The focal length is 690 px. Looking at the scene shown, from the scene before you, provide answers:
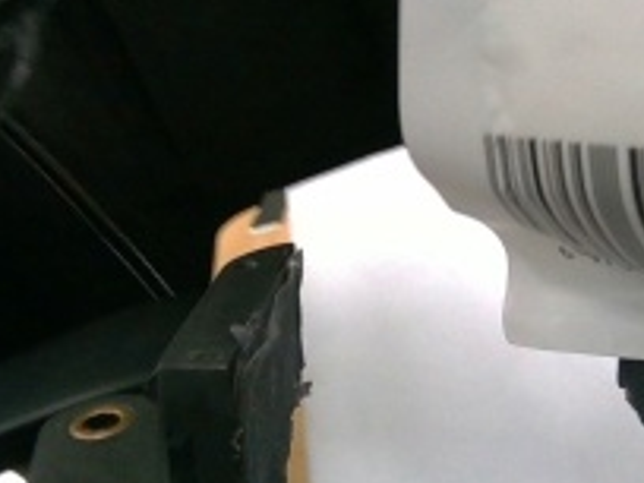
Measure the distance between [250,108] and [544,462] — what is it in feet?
2.894

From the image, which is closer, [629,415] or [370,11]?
[629,415]

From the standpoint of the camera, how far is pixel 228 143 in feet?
3.408

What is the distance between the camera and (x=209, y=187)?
106.9cm

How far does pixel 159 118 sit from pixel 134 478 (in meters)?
1.003

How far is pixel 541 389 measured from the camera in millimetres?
212

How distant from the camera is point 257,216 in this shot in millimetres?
436

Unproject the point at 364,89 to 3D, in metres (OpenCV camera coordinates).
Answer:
(0.065, -0.221, 1.009)

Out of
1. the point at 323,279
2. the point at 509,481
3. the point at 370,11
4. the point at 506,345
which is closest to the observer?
the point at 509,481

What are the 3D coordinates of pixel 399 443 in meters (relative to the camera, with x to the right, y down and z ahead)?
(0.025, 0.065, 0.218)

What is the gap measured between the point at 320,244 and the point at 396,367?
11.0 cm

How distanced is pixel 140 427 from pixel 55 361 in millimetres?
376

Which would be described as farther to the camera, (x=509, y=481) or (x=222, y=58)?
(x=222, y=58)

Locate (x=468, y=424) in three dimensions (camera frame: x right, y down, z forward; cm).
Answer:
(4.7, 5.8, 21.3)

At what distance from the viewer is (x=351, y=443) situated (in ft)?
0.742

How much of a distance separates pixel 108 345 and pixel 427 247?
0.208m

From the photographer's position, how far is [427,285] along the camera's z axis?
0.928 ft

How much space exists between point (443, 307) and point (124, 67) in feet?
2.750

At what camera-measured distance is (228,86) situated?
100.4 cm

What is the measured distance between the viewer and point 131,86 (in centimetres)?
100.5

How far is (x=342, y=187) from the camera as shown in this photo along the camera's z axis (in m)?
0.388

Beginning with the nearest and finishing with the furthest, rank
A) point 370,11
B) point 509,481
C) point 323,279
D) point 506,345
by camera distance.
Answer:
point 509,481
point 506,345
point 323,279
point 370,11

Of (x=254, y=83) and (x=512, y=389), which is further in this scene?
(x=254, y=83)
